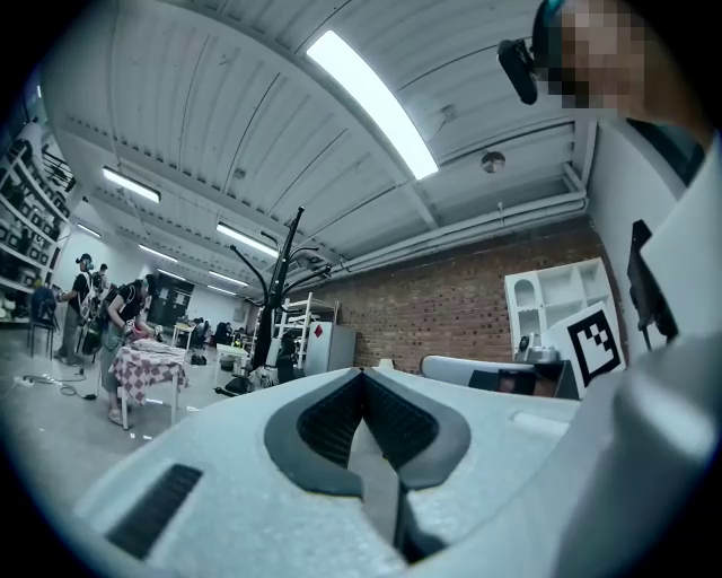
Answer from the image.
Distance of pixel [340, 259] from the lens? Around 320 centimeters.
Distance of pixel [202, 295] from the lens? Around 421 centimeters.
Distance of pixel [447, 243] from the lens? Around 200 centimeters.
